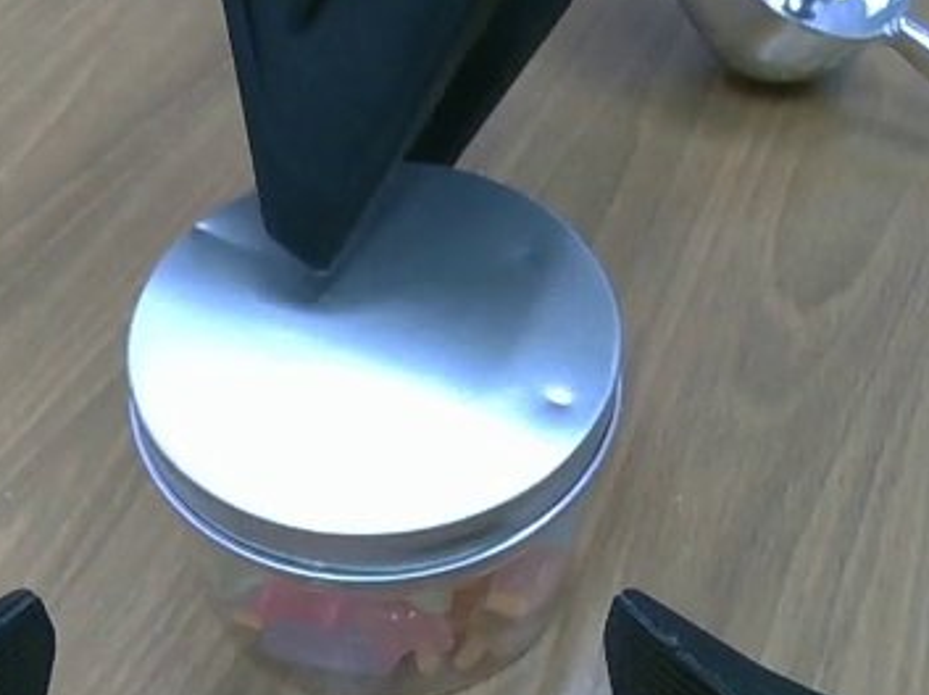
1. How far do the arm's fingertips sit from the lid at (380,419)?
It's 3.2 cm.
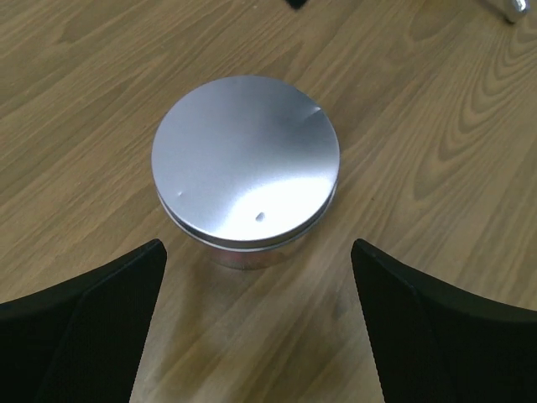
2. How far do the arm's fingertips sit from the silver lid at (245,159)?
It's 4.0 cm.
